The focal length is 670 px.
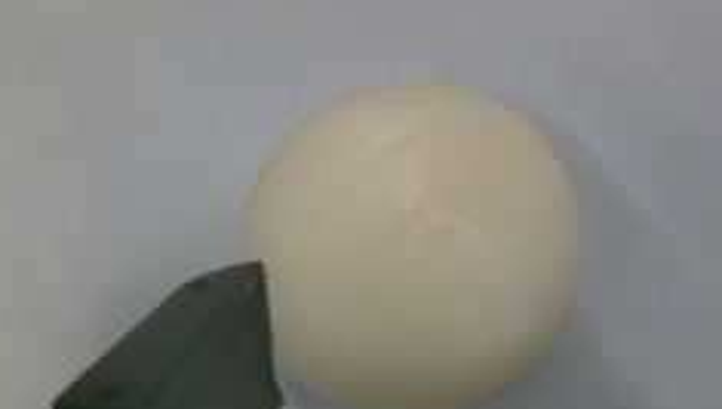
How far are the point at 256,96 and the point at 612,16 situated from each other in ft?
0.320

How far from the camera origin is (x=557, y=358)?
0.144 metres

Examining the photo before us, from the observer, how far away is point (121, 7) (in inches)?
7.97

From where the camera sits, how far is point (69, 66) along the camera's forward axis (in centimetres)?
19.7

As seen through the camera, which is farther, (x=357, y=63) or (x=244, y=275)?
(x=357, y=63)

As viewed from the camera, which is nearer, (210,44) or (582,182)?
(582,182)

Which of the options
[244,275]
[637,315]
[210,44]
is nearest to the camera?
[244,275]

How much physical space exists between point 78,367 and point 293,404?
0.167 ft

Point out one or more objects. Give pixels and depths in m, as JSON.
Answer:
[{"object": "ball", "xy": [413, 247], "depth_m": 0.121}]

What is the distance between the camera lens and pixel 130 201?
17.7 cm

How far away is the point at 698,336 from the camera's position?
14.0cm

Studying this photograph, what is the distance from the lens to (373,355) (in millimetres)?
117

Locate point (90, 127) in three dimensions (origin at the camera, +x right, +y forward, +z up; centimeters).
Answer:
(-6.9, 18.8, 1.9)

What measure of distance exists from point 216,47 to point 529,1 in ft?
0.282

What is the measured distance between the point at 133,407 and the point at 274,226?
0.064 m

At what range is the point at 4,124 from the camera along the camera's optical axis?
19.2 centimetres

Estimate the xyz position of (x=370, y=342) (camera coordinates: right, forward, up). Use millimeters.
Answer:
(2, 117, -24)

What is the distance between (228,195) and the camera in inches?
6.83
